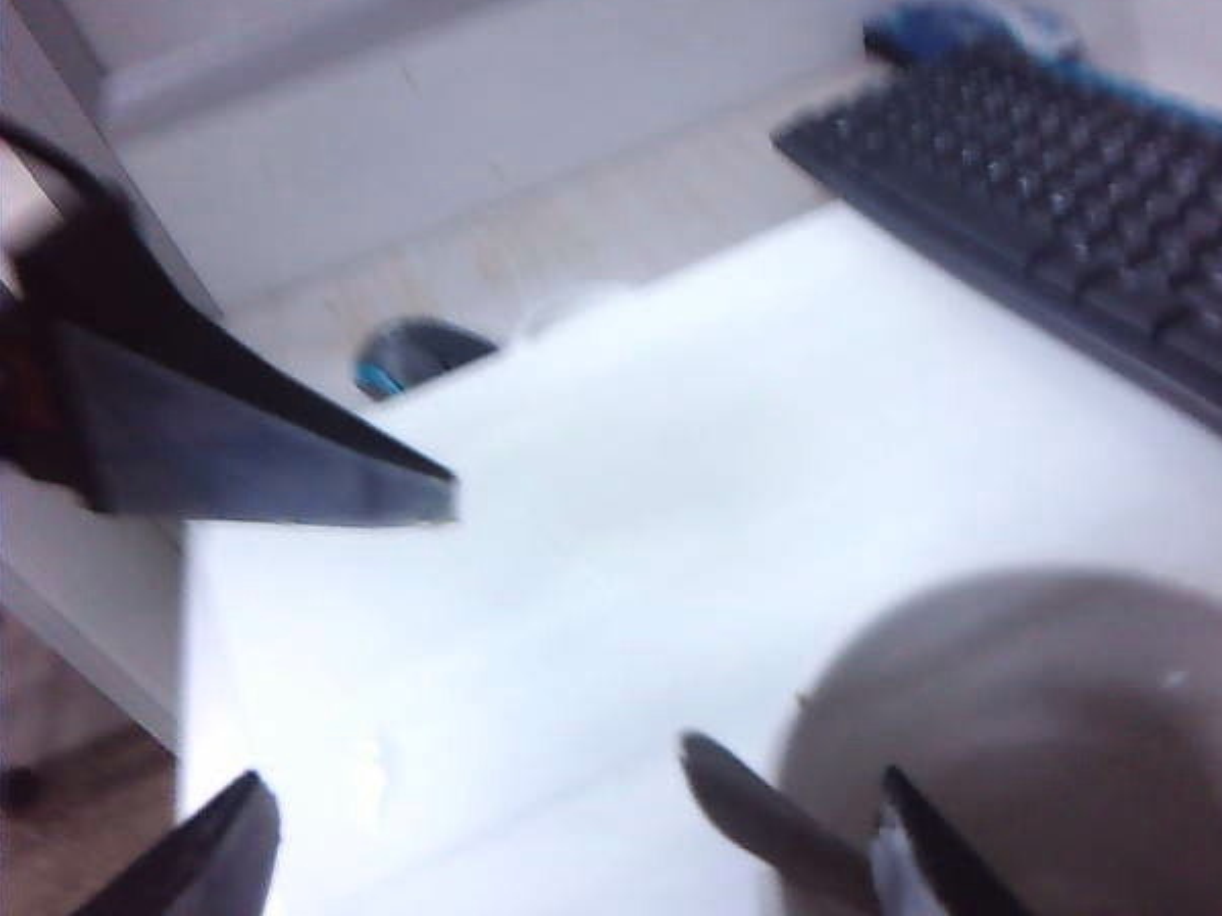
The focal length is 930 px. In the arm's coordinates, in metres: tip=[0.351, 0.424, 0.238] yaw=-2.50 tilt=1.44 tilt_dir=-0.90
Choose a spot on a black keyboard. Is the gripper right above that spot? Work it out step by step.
Black keyboard: pixel (1133, 221)
Where the gripper would land: below the picture
Error right in the picture ≈ 0.167 m
Error up in the picture ≈ 0.287 m
Picture right, in the arm's axes = (cos(yaw), sin(yaw)) = (cos(-2.50), sin(-2.50)) = (-0.801, -0.598)
Picture up, in the arm's axes = (-sin(yaw), cos(yaw)) = (0.598, -0.801)
Move = error right · picture right + error up · picture up = 0.167 · (-0.801, -0.598) + 0.287 · (0.598, -0.801) = (0.038, -0.330) m
New position = tip + move = (0.351, 0.424) + (0.038, -0.330) = (0.389, 0.094) m
Length of the move = √(0.038² + (-0.330)²) = 0.332 m
Lined up (within 0.02 m)? 0.332 ≥ 0.02, so no
